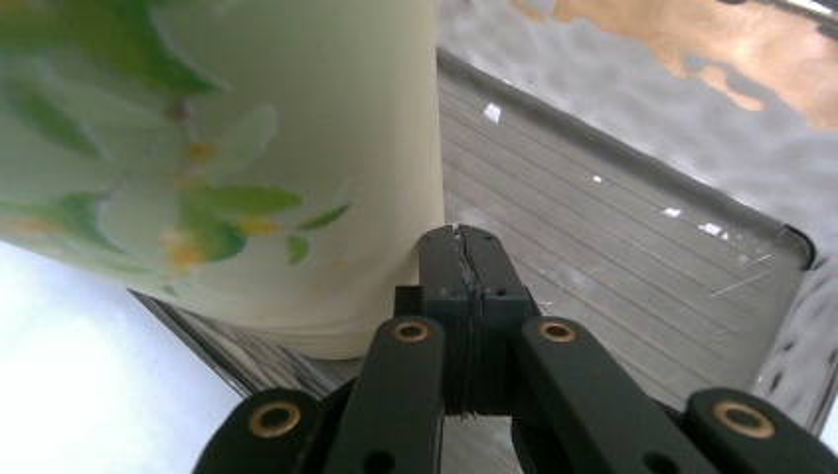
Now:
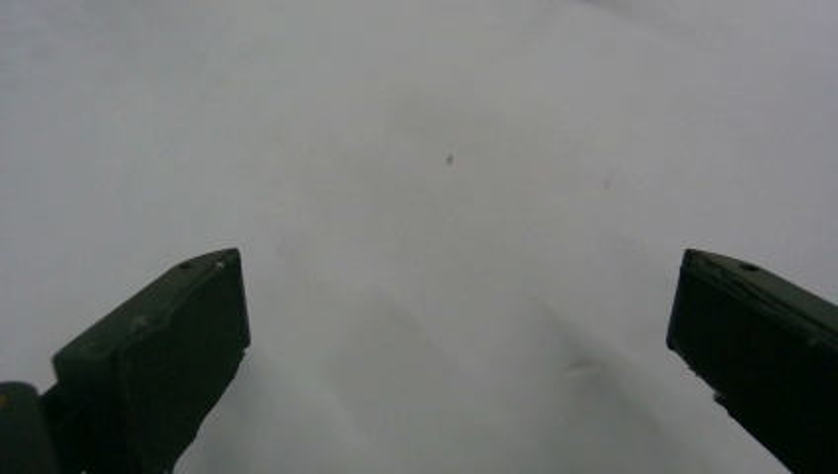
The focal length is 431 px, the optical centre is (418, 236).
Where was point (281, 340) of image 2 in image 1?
out of view
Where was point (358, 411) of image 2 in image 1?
out of view
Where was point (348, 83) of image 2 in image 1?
out of view
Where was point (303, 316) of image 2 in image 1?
out of view
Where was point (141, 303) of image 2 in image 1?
on the gripper
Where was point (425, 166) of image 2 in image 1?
out of view
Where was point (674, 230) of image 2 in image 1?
out of view
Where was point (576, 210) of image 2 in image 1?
out of view
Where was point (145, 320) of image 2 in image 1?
on the gripper
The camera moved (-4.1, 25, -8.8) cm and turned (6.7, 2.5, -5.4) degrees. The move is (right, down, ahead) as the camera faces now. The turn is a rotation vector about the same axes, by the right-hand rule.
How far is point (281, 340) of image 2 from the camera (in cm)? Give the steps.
In image 1: out of view, so can't triangulate
Depth ≈ 11.8 cm
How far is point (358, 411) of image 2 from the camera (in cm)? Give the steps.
In image 1: out of view, so can't triangulate
Depth ≈ 10.9 cm
